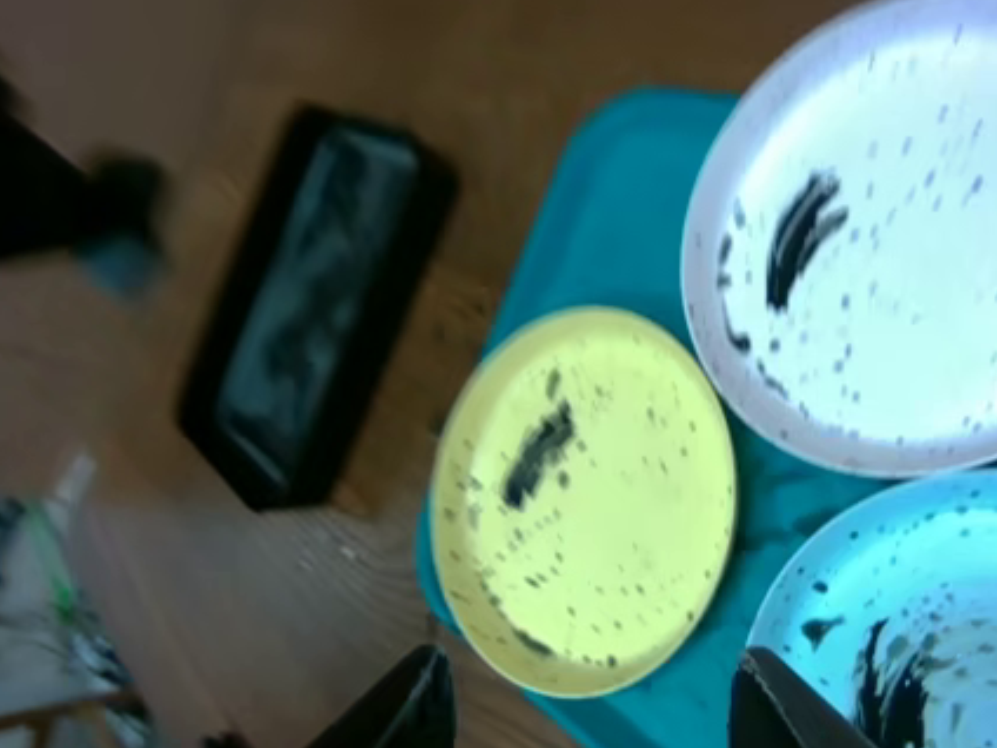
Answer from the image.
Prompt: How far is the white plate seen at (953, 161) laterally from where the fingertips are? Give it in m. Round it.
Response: 0.14 m to the right.

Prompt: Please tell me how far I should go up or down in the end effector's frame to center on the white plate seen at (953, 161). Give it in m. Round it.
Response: 0.04 m up.

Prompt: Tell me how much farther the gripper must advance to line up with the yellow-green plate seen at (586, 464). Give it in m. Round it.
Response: 0.27 m.

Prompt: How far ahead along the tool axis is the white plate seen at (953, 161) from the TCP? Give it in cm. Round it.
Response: 24 cm.

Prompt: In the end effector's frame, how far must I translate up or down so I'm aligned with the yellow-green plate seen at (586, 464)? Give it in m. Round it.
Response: 0.12 m down.

